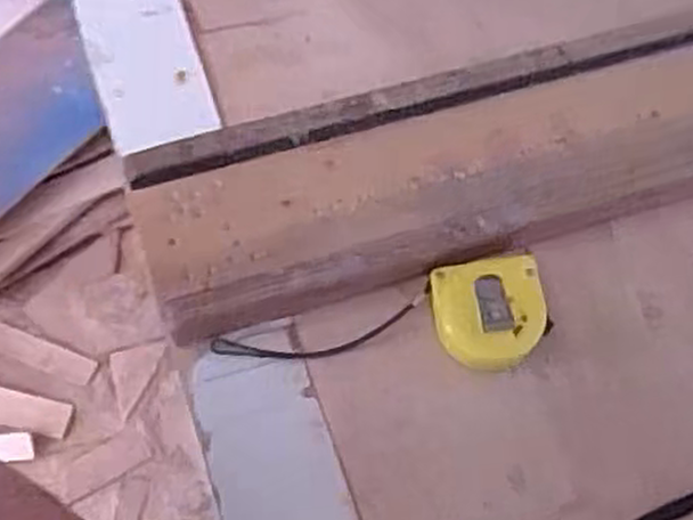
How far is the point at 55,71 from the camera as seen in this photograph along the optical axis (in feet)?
4.999

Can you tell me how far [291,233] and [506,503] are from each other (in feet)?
0.687

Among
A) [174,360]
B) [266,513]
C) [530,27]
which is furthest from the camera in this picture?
[174,360]

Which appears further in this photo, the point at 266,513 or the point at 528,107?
the point at 528,107

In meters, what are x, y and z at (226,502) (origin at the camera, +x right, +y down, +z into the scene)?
(-0.069, 0.140, 0.520)

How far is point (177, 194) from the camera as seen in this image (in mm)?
577

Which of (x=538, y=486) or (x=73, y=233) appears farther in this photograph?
(x=73, y=233)

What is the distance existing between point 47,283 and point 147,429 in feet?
0.954

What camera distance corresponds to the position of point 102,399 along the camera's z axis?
55.13 inches

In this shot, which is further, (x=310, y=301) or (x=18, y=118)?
(x=18, y=118)

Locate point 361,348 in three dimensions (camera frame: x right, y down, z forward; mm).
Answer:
(10, 54, 553)

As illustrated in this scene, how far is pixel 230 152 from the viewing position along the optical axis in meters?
0.578

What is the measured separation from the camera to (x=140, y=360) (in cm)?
140.5

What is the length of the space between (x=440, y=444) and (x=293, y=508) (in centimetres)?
9.5

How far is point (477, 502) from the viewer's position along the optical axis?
52.3cm

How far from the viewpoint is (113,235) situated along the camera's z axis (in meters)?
1.495

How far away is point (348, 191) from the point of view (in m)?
0.585

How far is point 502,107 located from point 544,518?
0.272 metres

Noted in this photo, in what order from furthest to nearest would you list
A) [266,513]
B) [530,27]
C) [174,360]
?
[174,360]
[530,27]
[266,513]

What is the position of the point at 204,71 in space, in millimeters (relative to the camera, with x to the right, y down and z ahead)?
(-101, -135, 643)

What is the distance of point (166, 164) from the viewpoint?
22.63 inches

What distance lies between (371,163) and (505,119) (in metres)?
0.098

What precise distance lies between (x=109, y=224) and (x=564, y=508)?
1129 mm
